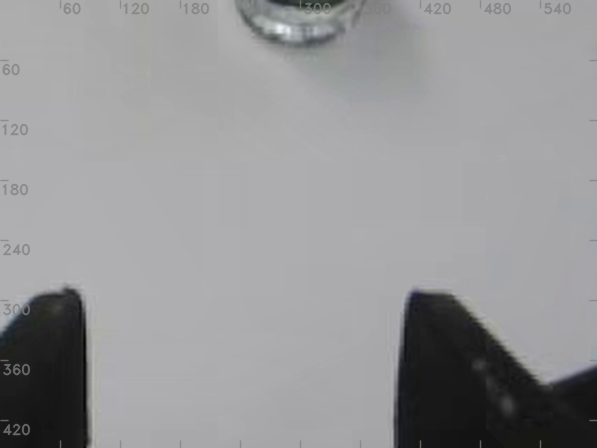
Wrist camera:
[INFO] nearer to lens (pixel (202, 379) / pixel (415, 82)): Pixel (202, 379).
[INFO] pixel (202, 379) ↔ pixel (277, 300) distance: 4.1 cm.
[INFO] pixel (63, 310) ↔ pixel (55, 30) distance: 34.6 cm.
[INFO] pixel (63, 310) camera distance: 11.1 cm.
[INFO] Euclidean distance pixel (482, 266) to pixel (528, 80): 9.3 cm.
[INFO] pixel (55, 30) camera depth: 43.5 cm.
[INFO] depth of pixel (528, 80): 44.5 cm.
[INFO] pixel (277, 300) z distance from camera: 38.6 cm.
